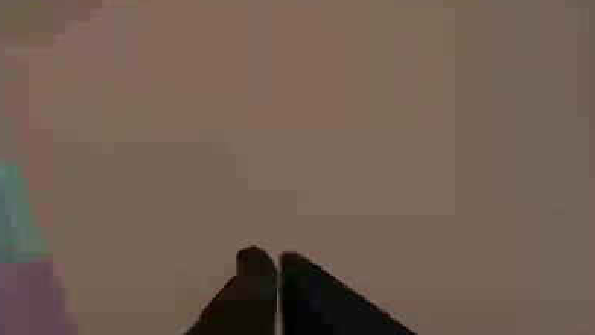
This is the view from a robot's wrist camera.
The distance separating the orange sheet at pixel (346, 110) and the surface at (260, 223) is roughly 4.8 centimeters.
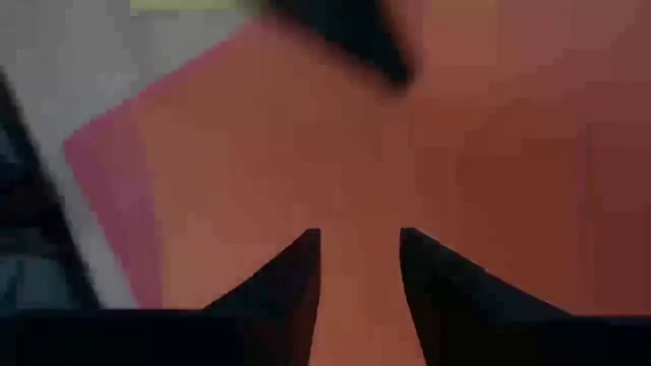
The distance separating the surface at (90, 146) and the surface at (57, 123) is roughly 5.0 centimeters.
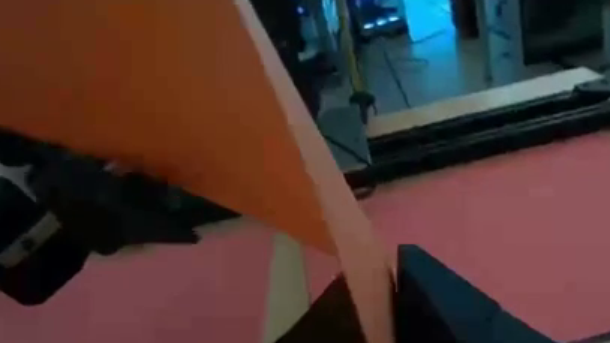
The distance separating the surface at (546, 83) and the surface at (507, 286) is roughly 37.3 centimeters.
